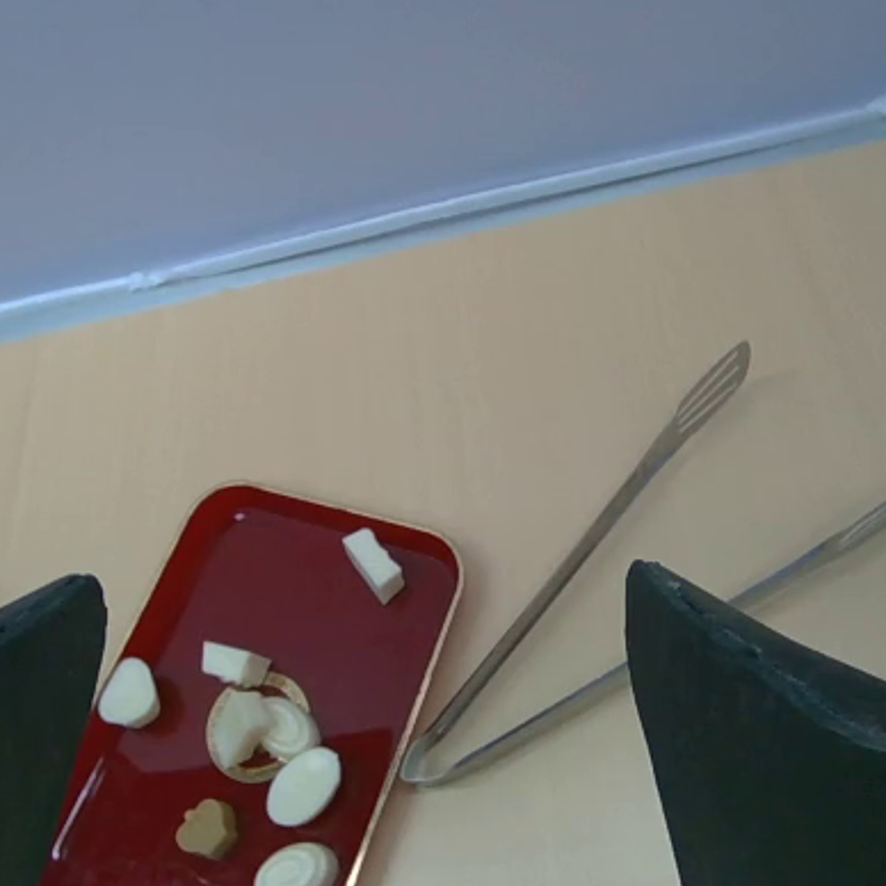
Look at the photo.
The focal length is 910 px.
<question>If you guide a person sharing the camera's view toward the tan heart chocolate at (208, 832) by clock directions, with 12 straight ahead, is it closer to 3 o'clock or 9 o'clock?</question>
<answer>9 o'clock</answer>
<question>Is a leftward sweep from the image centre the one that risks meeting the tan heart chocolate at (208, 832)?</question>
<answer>yes</answer>
